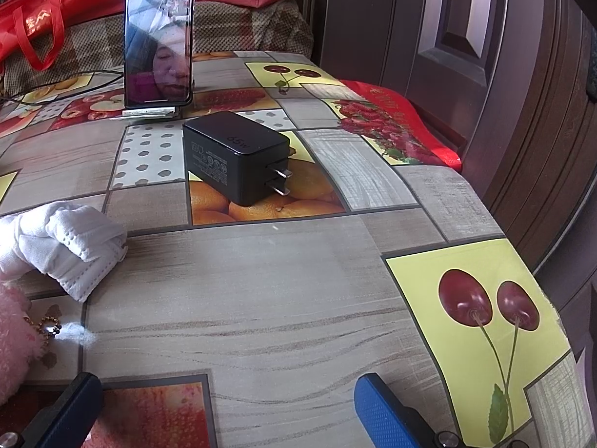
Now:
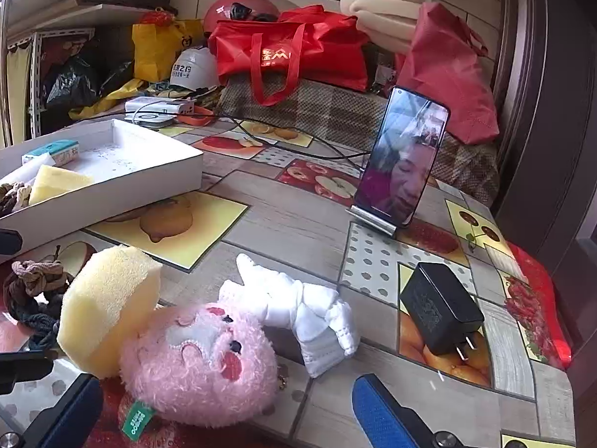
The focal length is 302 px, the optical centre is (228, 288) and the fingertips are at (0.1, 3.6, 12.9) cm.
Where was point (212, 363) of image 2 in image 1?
out of view
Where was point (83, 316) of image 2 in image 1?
out of view
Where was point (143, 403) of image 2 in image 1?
out of view
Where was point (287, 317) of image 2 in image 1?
[15, 257]
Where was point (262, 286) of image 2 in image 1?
out of view
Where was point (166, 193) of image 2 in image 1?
out of view
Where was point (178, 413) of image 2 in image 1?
out of view
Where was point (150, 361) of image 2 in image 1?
out of view
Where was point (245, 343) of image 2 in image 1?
out of view
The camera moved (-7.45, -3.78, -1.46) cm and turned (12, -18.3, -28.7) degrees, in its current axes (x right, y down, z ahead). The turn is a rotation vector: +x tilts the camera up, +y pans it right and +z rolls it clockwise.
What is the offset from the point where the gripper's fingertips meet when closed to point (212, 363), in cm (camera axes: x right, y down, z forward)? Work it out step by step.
Match in image 1: out of view, so can't triangulate
Depth by eye ≈ 11.9 cm
Right of the camera = (x − centre x) × depth ÷ focal length = (212 − 228) × 11.9 ÷ 302 = -0.6 cm
Down from the camera = (y − centre y) × depth ÷ focal length = (363 − 288) × 11.9 ÷ 302 = 3.0 cm
Offset = (right, down, depth) − fingertips = (-0.6, 3.0, 11.9) − (0.1, 3.6, 12.9) = (-0.7, -0.6, -1.0) cm
Between the fingers? yes
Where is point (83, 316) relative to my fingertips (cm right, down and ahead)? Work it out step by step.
Match in image 1: out of view, so can't triangulate
Depth by eye ≈ 11.0 cm
Right of the camera ≈ -5.8 cm
Down from the camera ≈ 1.1 cm
Offset = (right, down, depth) − fingertips = (-5.8, 1.1, 11.0) − (0.1, 3.6, 12.9) = (-5.9, -2.5, -1.9) cm
Between the fingers? no
